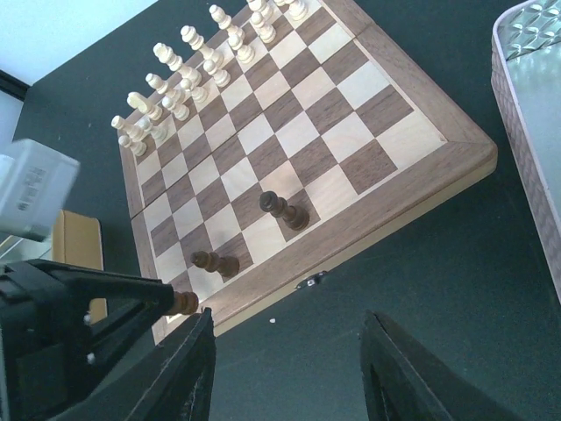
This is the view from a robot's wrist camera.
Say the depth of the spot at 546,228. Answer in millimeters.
169 mm

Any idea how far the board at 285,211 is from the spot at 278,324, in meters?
0.092 m

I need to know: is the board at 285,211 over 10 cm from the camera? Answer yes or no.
Yes

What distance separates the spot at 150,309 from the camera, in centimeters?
21.6 cm

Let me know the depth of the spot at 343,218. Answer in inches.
9.1 in

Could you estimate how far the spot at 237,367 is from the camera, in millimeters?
266 mm

